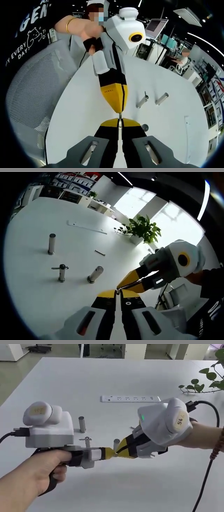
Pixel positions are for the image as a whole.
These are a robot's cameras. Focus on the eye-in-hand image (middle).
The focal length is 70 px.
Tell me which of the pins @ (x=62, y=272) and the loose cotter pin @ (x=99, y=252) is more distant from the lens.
loose cotter pin

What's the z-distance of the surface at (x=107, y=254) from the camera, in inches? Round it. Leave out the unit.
14

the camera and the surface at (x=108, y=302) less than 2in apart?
No.

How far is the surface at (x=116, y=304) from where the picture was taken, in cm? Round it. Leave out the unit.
21

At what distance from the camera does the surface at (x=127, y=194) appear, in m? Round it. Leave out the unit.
3.05

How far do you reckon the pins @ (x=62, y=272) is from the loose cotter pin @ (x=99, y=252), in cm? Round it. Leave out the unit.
22

